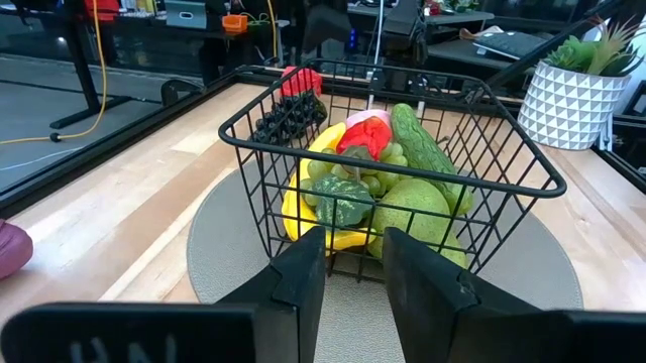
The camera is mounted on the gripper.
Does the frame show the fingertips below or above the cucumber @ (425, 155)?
below

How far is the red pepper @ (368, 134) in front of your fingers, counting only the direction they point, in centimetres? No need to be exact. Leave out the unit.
22

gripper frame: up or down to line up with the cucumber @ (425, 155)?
down

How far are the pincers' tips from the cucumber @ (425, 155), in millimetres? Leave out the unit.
233

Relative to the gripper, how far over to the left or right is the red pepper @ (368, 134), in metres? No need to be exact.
right by 0.03

